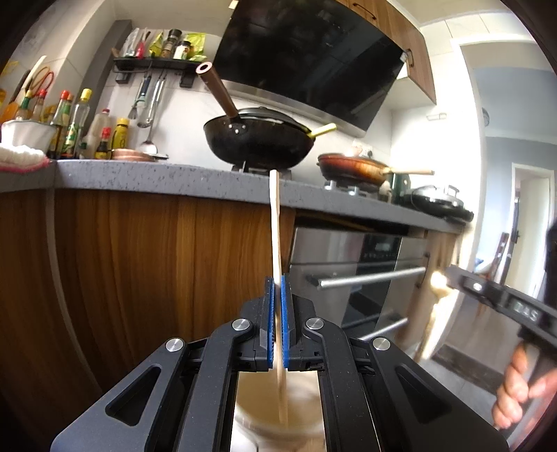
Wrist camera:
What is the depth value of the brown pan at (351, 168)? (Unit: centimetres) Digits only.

74.7

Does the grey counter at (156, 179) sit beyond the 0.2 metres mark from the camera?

yes

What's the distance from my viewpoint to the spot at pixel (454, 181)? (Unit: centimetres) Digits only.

85.8

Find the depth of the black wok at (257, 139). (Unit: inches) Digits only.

20.2

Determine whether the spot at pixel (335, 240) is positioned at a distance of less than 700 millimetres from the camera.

yes

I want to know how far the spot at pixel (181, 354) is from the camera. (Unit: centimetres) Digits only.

6.2

